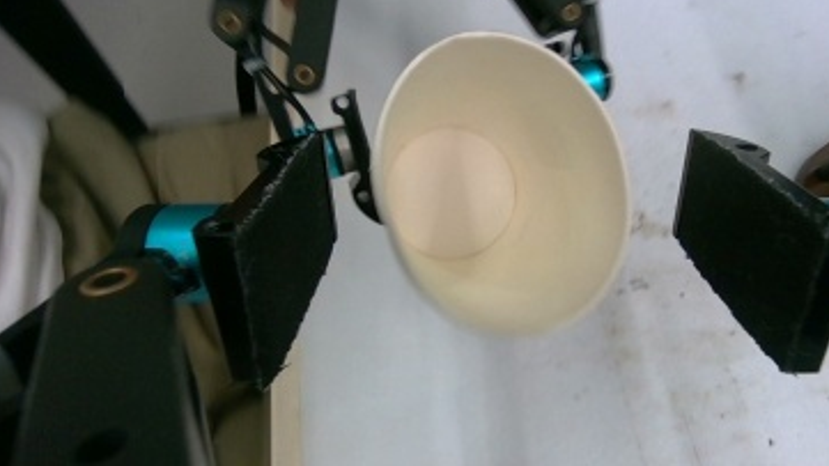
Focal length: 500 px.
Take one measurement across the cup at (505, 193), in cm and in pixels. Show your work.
Actual size ≈ 8.0 cm
Endpoints: (434, 50), (569, 321)
Apparent size = √((569 - 434)² + (321 - 50)²) = 303 px
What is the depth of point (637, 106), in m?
0.285
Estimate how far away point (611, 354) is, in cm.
22.7
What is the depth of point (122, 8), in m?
1.155
